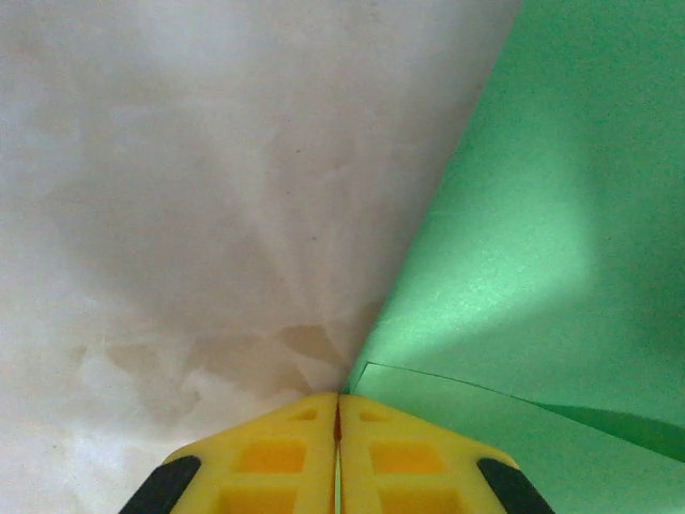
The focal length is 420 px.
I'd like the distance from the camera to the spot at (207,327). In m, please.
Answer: About 0.087 metres
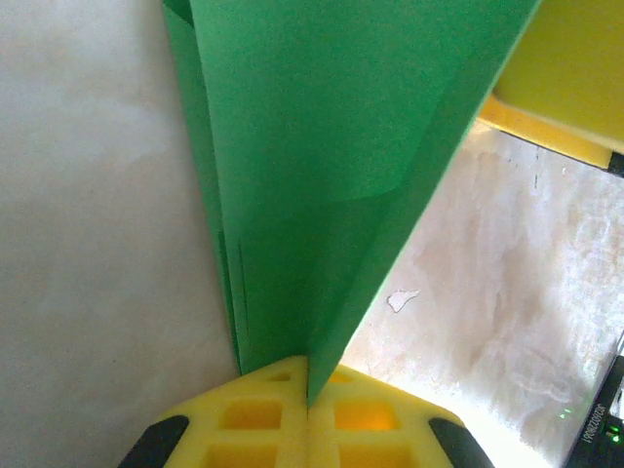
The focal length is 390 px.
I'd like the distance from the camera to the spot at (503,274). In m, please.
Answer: About 0.173 metres
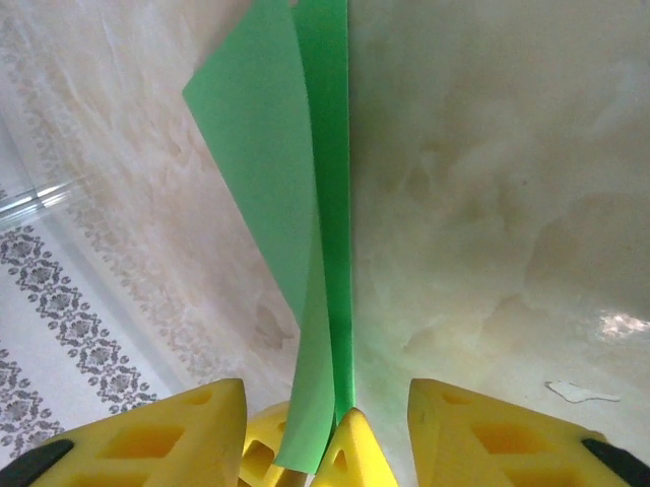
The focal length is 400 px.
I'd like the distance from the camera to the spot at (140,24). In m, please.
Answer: About 0.158 metres
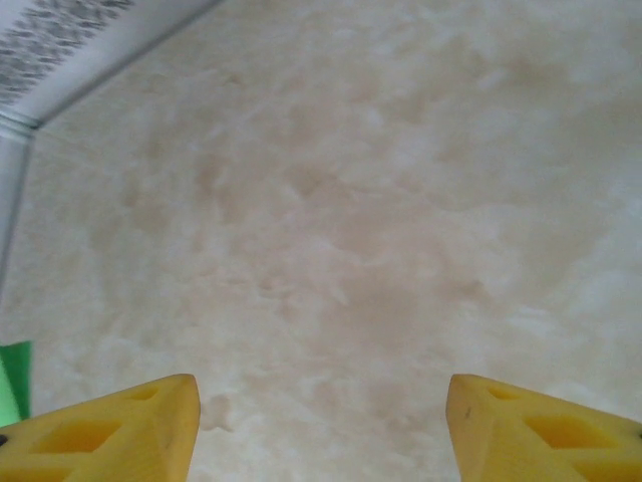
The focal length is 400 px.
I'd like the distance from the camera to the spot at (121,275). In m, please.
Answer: About 0.433 metres
